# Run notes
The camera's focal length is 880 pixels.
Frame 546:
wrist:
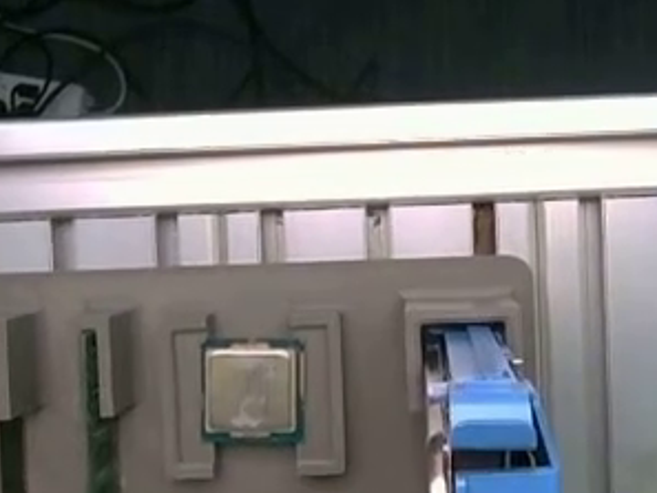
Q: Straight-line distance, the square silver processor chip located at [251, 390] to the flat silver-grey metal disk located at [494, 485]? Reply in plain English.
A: The vector from the square silver processor chip located at [251, 390] to the flat silver-grey metal disk located at [494, 485] has a length of 15.8 cm.
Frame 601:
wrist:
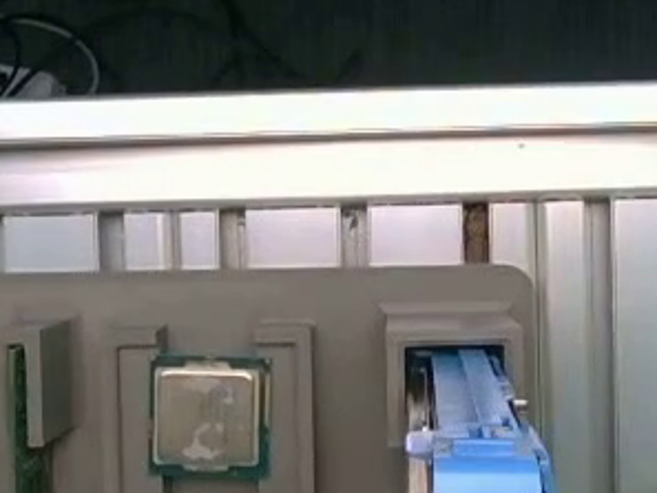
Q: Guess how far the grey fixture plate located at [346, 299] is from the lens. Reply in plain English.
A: The grey fixture plate located at [346, 299] sits 27.9 cm from the camera.
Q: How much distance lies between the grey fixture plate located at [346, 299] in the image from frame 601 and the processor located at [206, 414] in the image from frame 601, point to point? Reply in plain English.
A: Straight-line distance, the grey fixture plate located at [346, 299] in the image from frame 601 to the processor located at [206, 414] in the image from frame 601: 5.5 cm.
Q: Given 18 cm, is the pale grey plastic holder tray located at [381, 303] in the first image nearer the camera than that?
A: No
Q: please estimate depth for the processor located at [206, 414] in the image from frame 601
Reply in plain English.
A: The processor located at [206, 414] in the image from frame 601 appears at a camera distance of 27.3 cm.
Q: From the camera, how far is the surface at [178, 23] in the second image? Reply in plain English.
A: Seen from the camera, the surface at [178, 23] in the second image lies at a depth of 109.7 cm.
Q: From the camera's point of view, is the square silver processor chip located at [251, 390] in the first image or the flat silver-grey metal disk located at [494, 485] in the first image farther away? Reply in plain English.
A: Between the square silver processor chip located at [251, 390] in the first image and the flat silver-grey metal disk located at [494, 485] in the first image, the one that lies farther from the camera is the square silver processor chip.
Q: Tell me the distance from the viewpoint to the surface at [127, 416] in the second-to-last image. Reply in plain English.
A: The surface at [127, 416] in the second-to-last image appears at a camera distance of 33.2 cm.
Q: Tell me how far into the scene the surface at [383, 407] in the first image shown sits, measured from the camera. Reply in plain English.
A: The picture puts the surface at [383, 407] in the first image shown at a depth of 32.1 cm.
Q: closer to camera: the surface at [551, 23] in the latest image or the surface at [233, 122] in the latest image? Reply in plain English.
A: Of the surface at [233, 122] in the latest image and the surface at [551, 23] in the latest image, the one nearer the lens is the surface at [233, 122] in the latest image.
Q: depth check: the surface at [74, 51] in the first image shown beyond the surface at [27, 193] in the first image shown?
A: Yes
